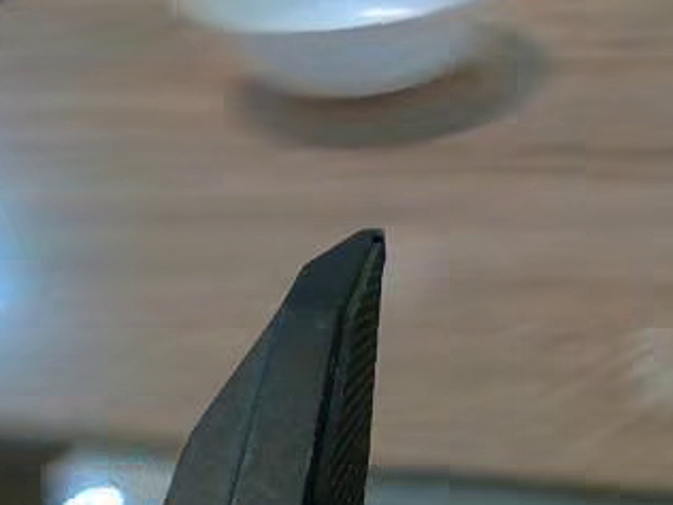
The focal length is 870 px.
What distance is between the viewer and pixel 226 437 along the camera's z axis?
0.249ft

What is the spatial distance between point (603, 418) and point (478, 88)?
187 millimetres

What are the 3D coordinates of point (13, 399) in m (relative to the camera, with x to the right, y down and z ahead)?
(-0.082, 0.037, 0.243)

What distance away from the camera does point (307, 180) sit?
1.012 feet

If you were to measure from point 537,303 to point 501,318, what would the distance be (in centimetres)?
1.1

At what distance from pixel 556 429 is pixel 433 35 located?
0.202 meters

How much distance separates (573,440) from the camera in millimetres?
195

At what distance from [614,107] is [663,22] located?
0.098m

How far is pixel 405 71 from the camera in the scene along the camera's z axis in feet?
1.174

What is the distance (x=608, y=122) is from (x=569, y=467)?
16.6cm

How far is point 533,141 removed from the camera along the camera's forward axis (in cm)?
31.0

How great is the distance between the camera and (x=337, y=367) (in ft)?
0.260

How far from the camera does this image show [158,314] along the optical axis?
0.260 m

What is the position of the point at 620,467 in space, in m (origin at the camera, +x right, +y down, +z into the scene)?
(0.061, 0.046, 0.186)

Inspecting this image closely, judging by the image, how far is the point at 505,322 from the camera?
0.761 ft

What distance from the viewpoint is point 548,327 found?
0.747 feet

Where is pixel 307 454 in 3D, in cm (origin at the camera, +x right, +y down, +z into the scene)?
(-0.2, 1.6, 7.1)
